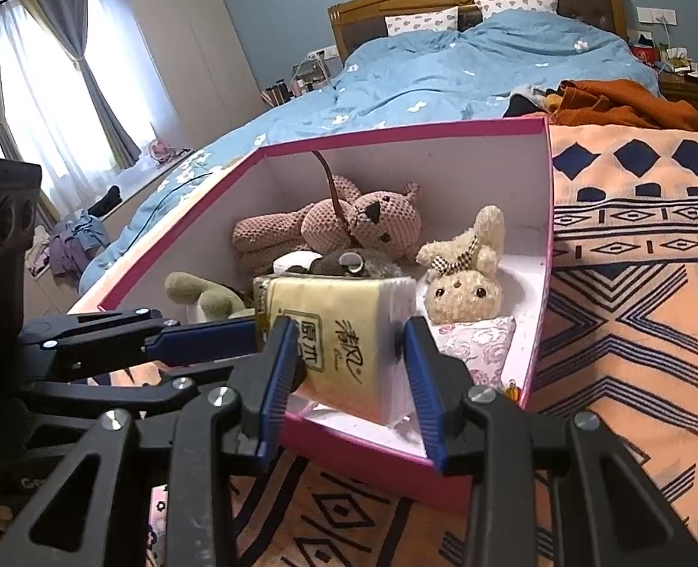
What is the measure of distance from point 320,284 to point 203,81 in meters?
2.74

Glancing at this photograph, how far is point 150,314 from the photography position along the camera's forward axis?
0.17 metres

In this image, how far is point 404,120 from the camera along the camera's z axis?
30.33 inches

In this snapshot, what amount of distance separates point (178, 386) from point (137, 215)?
1229 mm

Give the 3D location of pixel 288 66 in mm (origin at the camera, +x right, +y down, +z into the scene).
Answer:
(-455, -1602, 2341)

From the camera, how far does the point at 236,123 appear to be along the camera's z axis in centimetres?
253.2

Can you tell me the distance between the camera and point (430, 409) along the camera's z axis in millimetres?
82

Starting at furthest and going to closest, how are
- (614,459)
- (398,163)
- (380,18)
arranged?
(380,18), (398,163), (614,459)

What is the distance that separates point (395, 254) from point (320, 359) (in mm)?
175

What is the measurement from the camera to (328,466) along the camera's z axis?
0.20 m

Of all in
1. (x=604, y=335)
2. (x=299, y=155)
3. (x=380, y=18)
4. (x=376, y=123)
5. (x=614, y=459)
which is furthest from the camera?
(x=380, y=18)

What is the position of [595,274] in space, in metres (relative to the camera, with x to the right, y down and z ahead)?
(0.186, -0.001, 0.230)

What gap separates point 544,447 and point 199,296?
25.6 cm

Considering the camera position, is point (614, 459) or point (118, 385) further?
point (118, 385)

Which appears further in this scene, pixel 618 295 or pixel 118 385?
pixel 118 385

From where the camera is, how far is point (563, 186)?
1.007 ft

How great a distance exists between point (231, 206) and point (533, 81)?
102.4cm

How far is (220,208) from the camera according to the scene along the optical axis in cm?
33.2

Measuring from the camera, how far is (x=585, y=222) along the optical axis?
0.875 ft

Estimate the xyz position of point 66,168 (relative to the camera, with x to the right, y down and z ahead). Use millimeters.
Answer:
(-1904, -695, 1806)

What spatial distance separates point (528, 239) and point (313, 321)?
222 millimetres

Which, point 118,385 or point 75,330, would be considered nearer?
point 75,330

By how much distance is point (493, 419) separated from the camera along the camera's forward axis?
0.237 feet
